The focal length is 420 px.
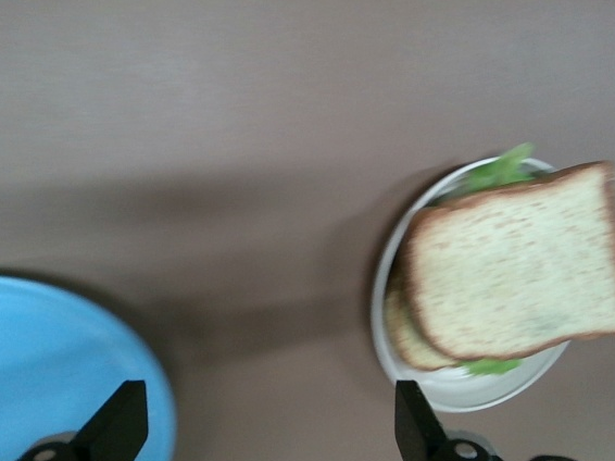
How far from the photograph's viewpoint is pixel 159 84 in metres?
0.237

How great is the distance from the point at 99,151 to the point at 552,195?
0.271 meters

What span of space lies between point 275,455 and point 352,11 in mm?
314

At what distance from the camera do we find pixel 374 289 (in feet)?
0.953

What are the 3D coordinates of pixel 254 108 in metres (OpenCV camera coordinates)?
(-0.032, -0.075, 0.257)

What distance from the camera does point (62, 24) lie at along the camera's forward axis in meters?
0.215

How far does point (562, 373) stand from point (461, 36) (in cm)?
32.3

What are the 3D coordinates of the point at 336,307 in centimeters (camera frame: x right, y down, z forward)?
(2.1, 5.5, 30.5)

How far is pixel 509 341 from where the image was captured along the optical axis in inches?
10.81

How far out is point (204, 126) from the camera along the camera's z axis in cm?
25.0

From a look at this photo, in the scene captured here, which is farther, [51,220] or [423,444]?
[51,220]

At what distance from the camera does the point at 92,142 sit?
9.10 inches

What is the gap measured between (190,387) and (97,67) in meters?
0.203

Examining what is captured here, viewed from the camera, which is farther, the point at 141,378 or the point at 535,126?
the point at 535,126

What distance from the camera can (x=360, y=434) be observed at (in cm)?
33.5

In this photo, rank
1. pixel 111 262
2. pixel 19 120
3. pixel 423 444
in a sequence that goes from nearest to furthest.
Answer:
pixel 423 444
pixel 19 120
pixel 111 262

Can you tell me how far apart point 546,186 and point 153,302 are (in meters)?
0.254

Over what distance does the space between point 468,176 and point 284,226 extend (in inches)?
5.35

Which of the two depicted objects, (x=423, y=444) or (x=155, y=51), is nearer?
(x=423, y=444)

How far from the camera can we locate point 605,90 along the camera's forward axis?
35.1cm

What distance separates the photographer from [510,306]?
271 mm

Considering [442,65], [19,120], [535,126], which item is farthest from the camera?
[535,126]

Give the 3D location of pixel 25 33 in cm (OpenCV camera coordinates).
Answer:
(-14.5, -10.1, 21.1)
